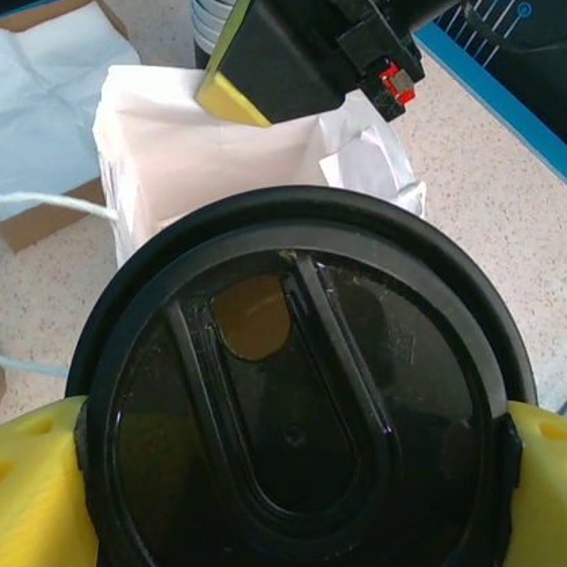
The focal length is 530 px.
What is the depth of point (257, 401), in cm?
8.8
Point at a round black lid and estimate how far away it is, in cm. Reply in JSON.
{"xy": [298, 401], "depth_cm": 8.8}
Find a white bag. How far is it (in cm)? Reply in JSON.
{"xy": [172, 160], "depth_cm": 29.8}
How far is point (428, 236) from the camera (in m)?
0.09
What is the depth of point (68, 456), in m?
0.08
